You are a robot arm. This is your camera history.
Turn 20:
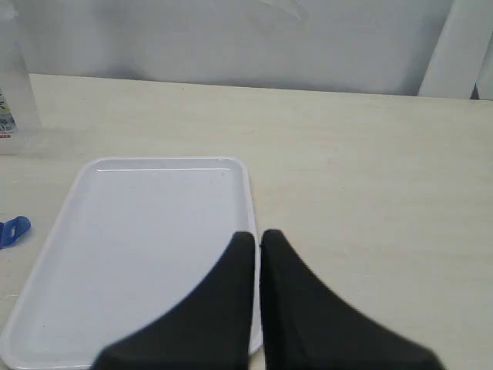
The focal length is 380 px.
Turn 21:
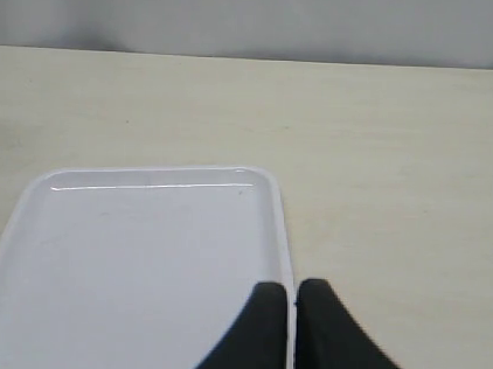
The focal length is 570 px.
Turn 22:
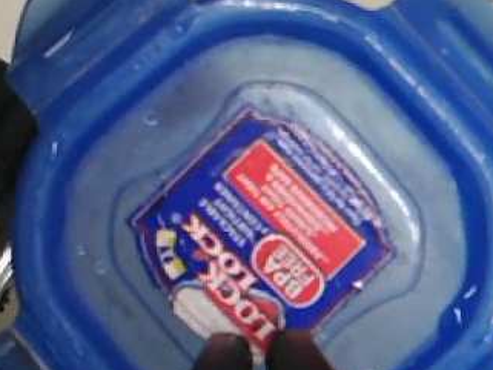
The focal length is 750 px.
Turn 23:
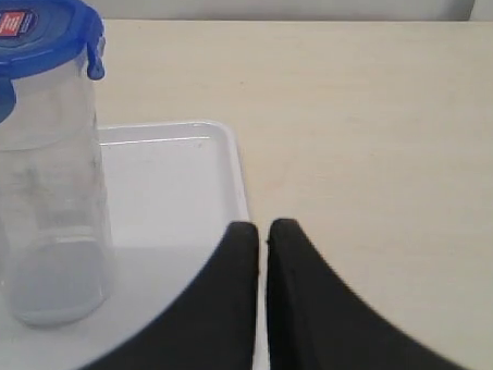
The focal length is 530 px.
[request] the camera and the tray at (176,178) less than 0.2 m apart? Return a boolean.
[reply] false
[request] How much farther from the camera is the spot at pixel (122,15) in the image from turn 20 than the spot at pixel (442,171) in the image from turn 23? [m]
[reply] 0.212 m
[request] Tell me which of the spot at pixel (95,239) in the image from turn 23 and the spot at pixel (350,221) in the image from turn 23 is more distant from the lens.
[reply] the spot at pixel (350,221) in the image from turn 23
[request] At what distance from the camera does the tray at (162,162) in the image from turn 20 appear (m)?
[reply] 0.468 m
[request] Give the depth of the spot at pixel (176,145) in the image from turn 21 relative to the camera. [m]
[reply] 0.519 m
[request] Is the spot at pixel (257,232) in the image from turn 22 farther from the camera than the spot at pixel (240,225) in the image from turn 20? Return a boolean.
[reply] false
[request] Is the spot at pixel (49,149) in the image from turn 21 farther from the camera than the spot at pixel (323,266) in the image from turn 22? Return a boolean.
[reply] true
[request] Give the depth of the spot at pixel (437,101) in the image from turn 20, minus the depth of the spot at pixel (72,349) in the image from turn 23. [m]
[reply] 0.349 m
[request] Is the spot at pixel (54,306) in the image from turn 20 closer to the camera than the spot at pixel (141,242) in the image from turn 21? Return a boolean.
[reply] true
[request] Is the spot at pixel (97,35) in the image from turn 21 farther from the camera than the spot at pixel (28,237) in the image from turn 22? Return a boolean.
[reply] true
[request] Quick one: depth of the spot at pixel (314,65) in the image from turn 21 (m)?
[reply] 0.667 m
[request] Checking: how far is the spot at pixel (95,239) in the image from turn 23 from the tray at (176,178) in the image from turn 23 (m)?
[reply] 0.109 m
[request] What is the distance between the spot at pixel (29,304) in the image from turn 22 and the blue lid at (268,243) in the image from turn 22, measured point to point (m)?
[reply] 0.042 m
